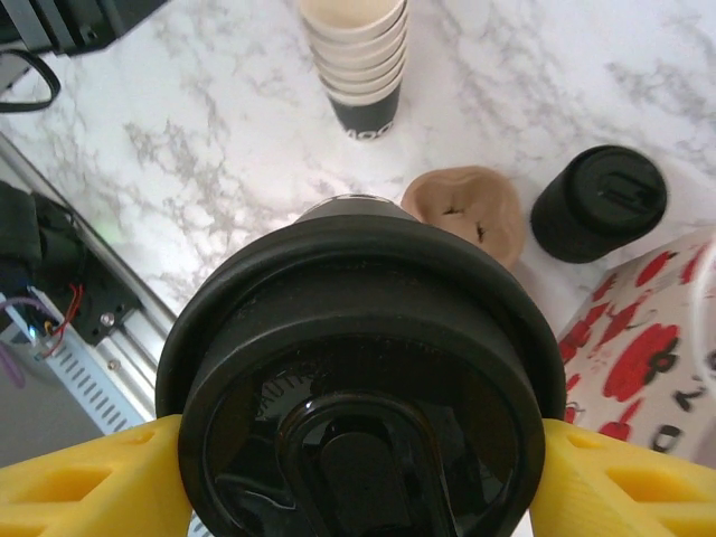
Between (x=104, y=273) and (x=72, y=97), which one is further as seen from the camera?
(x=72, y=97)

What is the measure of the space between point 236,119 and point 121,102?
15.4cm

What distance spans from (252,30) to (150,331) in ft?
1.26

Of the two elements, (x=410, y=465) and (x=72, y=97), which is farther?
(x=72, y=97)

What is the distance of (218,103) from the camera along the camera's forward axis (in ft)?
1.74

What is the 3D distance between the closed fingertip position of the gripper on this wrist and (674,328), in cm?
23.4

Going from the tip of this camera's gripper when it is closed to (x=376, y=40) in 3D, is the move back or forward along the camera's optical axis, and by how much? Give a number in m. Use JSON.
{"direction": "forward", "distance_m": 0.233}

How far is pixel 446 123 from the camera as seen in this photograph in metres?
0.50

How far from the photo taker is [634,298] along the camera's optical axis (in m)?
0.33

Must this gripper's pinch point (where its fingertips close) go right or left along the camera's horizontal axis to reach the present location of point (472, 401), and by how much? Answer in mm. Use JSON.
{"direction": "right", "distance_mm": 19}

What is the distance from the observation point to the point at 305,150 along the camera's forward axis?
19.92 inches

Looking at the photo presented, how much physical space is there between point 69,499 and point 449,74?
0.54 metres

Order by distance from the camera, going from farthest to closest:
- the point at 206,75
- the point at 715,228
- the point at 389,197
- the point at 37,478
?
the point at 206,75
the point at 389,197
the point at 715,228
the point at 37,478

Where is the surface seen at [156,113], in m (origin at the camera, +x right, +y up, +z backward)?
(-0.247, 0.194, -0.535)

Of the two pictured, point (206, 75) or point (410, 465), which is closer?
point (410, 465)

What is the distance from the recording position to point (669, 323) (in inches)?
9.91

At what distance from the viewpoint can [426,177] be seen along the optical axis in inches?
16.10

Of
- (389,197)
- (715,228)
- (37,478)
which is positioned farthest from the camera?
(389,197)

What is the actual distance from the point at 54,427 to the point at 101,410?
0.187 ft

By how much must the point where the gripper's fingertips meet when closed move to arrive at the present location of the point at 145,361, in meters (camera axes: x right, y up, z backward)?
(-0.229, -0.061, -0.379)

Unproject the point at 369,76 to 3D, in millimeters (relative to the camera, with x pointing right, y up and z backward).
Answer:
(10, 164, -368)

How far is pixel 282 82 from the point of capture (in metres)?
0.53

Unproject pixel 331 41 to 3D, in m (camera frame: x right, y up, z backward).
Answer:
(-0.019, 0.172, -0.327)

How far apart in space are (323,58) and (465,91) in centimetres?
21.5

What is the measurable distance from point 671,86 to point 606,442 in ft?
1.83

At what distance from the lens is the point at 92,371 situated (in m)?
0.47

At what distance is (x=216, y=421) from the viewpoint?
0.252ft
